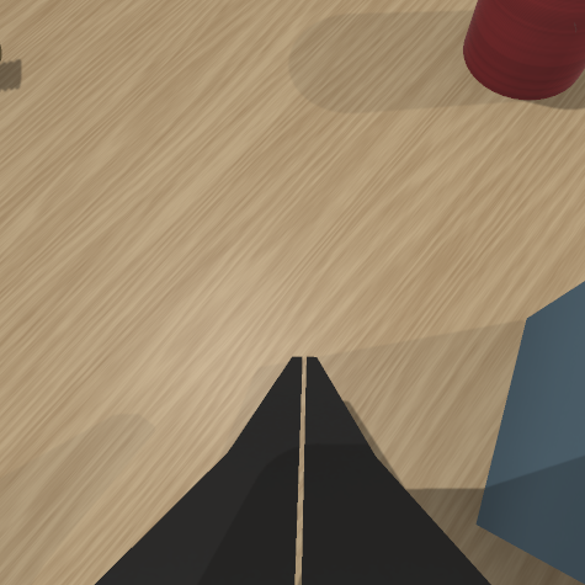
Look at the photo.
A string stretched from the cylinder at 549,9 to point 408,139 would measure 0.054 meters.
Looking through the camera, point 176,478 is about 0.133 meters away.
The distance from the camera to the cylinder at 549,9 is 0.130 meters.
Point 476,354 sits 0.137 meters from the camera.
